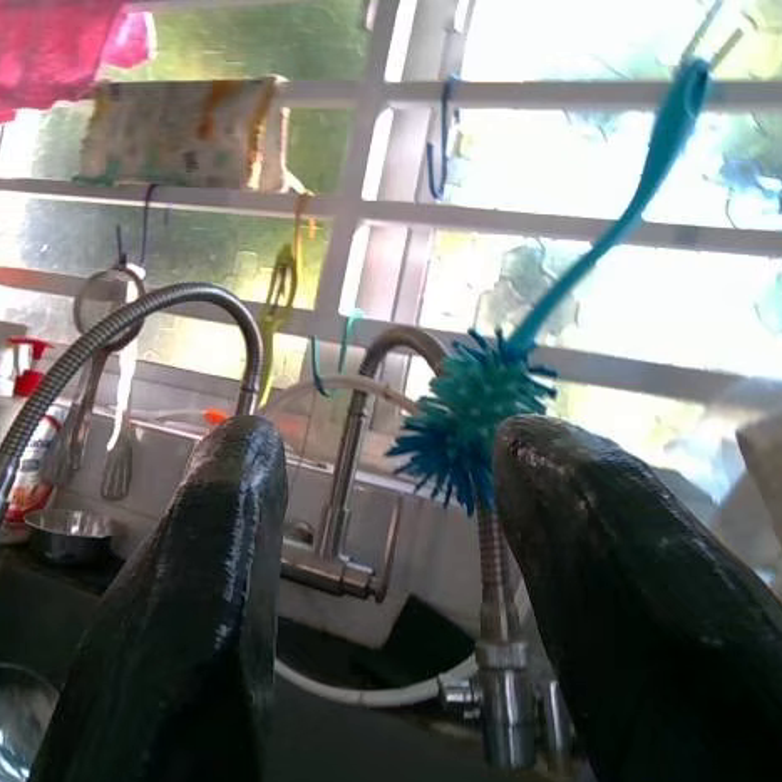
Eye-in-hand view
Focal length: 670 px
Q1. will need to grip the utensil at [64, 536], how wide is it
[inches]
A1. 2.8in.

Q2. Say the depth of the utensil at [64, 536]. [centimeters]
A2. 59.0cm.

